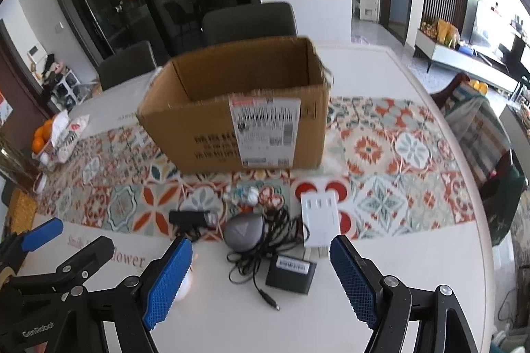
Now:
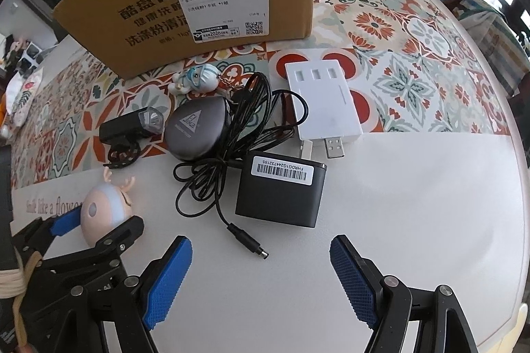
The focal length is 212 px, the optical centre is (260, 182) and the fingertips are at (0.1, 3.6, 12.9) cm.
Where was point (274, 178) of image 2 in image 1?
[287, 269]
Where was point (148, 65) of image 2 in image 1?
[204, 170]
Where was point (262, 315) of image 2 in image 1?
[273, 345]
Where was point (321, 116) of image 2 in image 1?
[318, 232]
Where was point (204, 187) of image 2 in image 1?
[246, 267]
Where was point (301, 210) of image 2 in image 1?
[301, 285]
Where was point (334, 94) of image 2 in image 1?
[328, 218]
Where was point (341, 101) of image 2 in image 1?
[332, 223]
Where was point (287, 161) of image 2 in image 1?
[296, 260]
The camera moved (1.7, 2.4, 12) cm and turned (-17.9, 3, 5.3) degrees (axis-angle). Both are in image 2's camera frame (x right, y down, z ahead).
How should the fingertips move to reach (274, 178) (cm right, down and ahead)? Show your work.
Same point in image 1: (287, 269)
Lens distortion: too large to triangulate
Depth ≈ 12.8 cm
Right of the camera = (x - centre x) · depth / focal length = (274 - 260) · 12.8 / 212 = 0.8 cm
Down from the camera = (y - centre y) · depth / focal length = (178 - 182) · 12.8 / 212 = -0.2 cm
From the fingertips = (right, down, depth) - fingertips = (0.8, -0.2, 12.8) - (0.1, 3.6, 12.9) = (0.7, -3.8, -0.1) cm
Between the fingers? no
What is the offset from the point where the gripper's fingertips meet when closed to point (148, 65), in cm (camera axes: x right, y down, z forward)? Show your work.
Same point in image 1: (204, 170)
Lens distortion: too large to triangulate
Depth ≈ 19.0 cm
Right of the camera ≈ -12.9 cm
Down from the camera ≈ -13.4 cm
From the fingertips = (right, down, depth) - fingertips = (-12.9, -13.4, 19.0) - (0.1, 3.6, 12.9) = (-13.0, -17.0, 6.1) cm
Between the fingers? no
